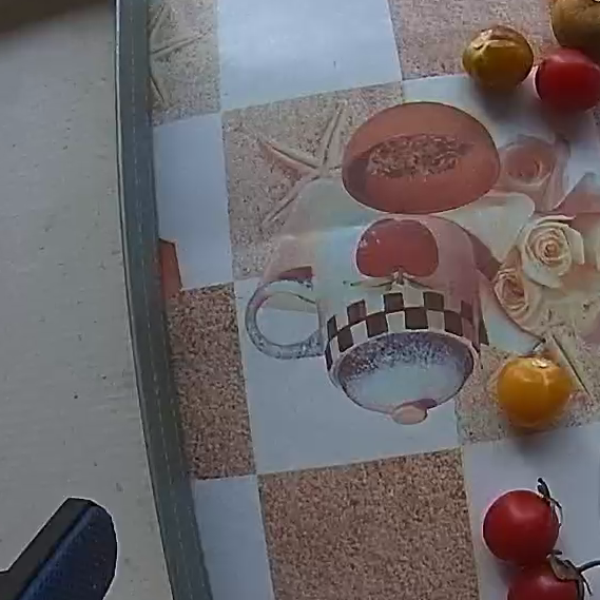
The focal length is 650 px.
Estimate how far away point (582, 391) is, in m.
0.200
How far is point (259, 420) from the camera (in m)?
0.204
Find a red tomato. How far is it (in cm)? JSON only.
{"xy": [565, 80], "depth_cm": 19.8}
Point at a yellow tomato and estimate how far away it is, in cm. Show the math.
Position in the image: (530, 389)
Opposite edges: (497, 374), (563, 407)
Span in pixels = √((563 - 497)² + (407 - 374)²) = 74 px
Actual span ≈ 2.2 cm
Depth = focal length × actual span / span in pixels = 650 × 2.2 / 74 = 19.3 cm
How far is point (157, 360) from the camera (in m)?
0.188
